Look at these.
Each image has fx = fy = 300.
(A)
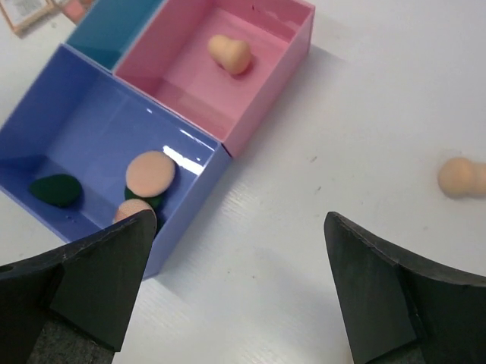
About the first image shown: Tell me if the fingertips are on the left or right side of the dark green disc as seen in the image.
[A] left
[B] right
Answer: B
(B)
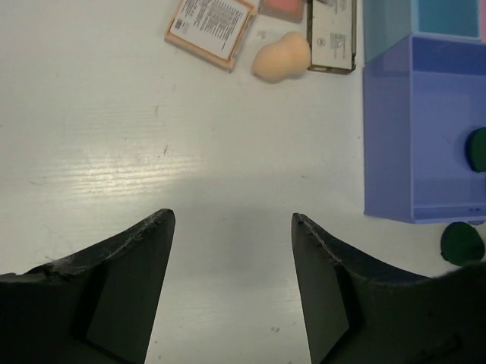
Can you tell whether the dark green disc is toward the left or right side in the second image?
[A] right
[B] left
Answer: A
